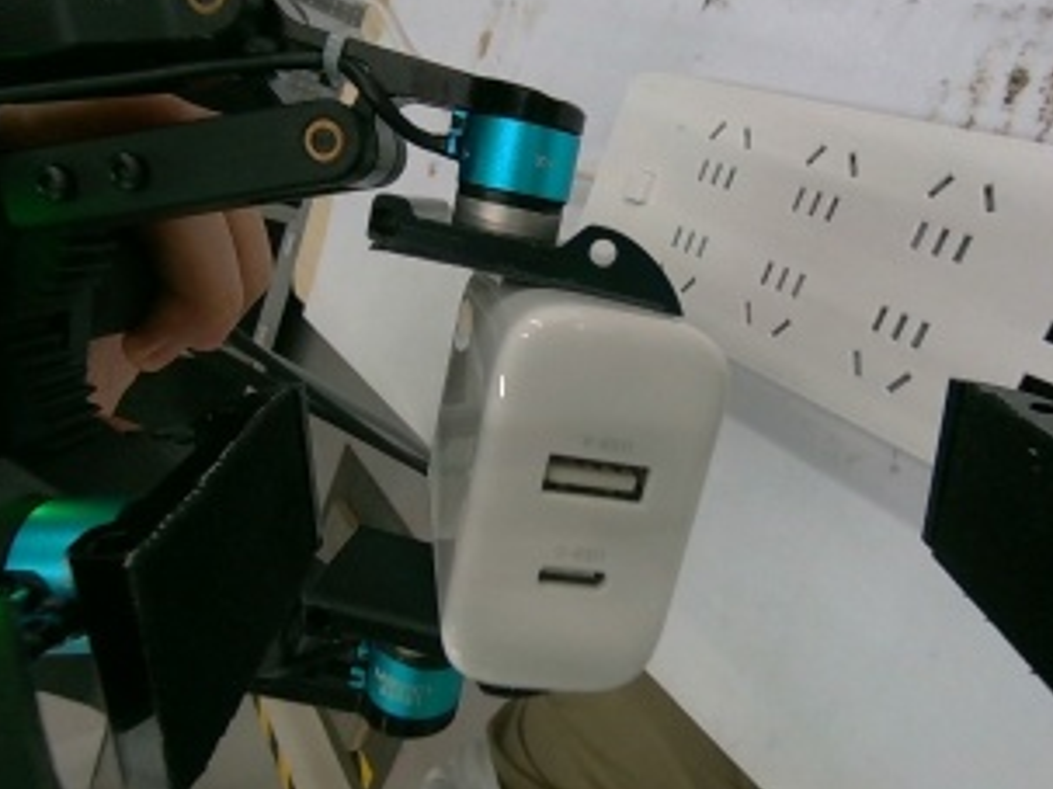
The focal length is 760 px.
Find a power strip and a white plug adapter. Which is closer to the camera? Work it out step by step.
Power strip: at (891, 251), depth ≈ 21.7 cm
White plug adapter: at (585, 384), depth ≈ 6.9 cm
Compare the depths: 6.9 < 21.7
Answer: white plug adapter
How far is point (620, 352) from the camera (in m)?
0.068
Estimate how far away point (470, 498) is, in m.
0.071
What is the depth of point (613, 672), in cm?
7.8
